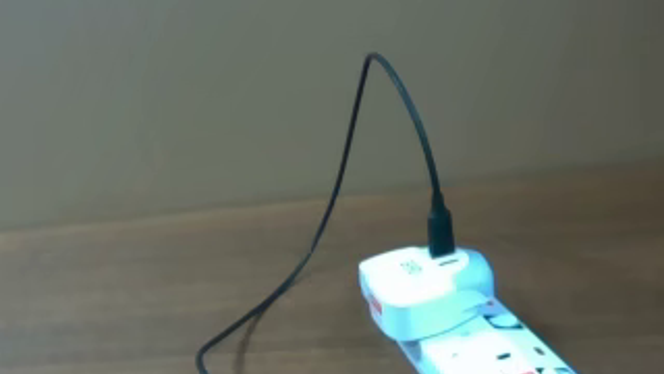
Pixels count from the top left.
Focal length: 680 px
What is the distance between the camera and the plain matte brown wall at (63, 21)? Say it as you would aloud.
Fifty-eight centimetres.
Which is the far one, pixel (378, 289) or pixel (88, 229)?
Pixel (88, 229).
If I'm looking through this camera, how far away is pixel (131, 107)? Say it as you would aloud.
Sixty-one centimetres.
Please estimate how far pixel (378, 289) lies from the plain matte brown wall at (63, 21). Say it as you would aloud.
Thirty-nine centimetres.
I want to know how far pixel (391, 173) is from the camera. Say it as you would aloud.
Sixty-three centimetres.
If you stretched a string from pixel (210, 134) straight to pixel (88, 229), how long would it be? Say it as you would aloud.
Fifteen centimetres.
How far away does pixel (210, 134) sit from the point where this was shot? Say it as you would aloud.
Sixty-two centimetres.
